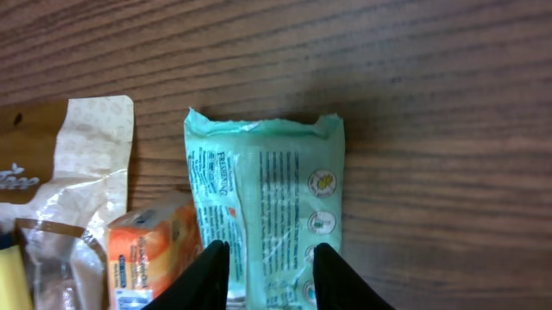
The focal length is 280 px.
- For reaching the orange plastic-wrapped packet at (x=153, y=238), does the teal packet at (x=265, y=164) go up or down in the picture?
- Down
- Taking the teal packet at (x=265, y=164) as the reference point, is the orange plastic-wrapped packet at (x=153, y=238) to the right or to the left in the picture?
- Left
